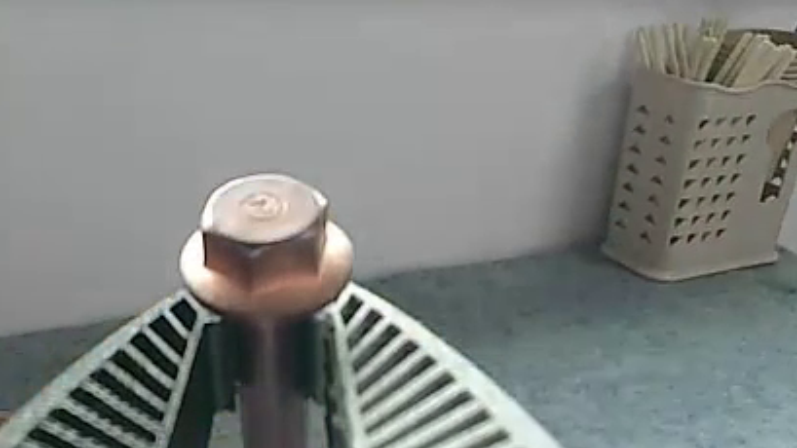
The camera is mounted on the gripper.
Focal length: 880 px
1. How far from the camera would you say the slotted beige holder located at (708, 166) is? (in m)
It's roughly 0.644 m from the lens.
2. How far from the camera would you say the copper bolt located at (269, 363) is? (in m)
It's roughly 0.121 m from the lens.
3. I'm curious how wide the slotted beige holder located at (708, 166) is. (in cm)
Somewhere near 14.1 cm.
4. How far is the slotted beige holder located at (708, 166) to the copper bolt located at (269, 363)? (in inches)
The distance is about 23.9 in.
